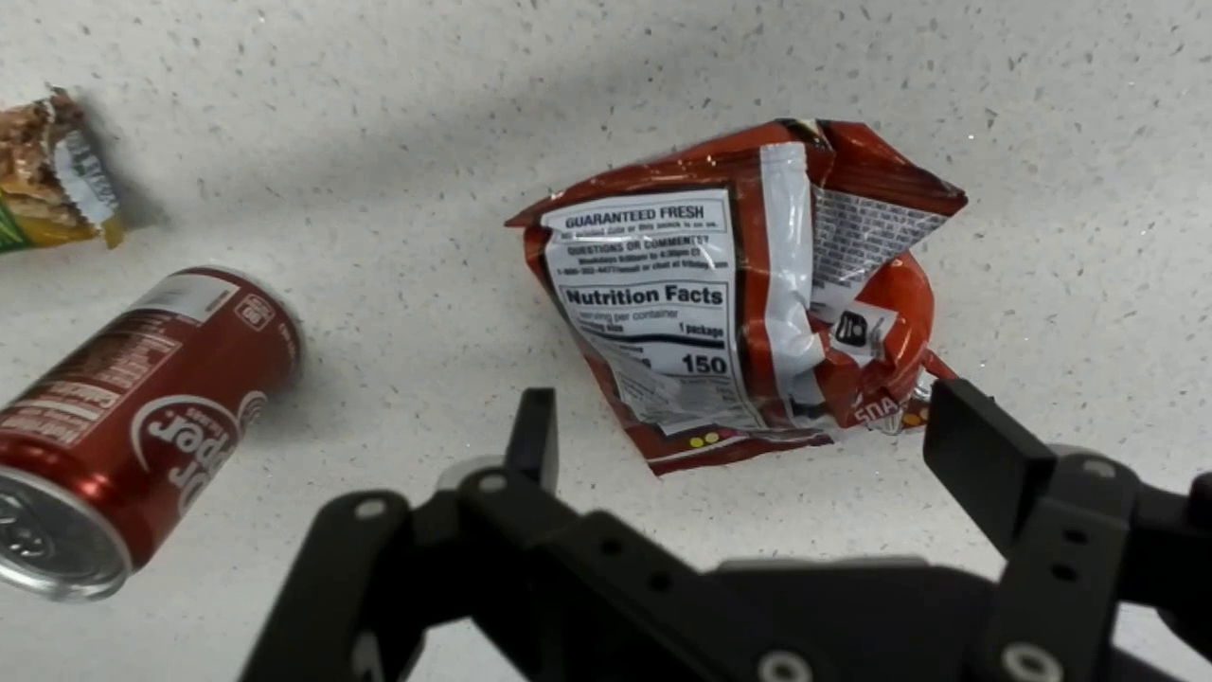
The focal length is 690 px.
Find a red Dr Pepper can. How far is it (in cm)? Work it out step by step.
Location: (160, 399)
Edge pixels: (51, 368), (203, 490)
Size in the image = √((203 − 51)² + (490 − 368)²) = 195 px
Physical size ≈ 5.5 cm
Depth = focal length × physical size / size in the image = 690 × 5.5 / 195 = 19.5 cm
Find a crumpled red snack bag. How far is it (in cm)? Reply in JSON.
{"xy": [683, 312], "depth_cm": 18.9}
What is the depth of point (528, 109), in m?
0.21
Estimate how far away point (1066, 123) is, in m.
0.20
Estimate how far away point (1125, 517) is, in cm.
10.4
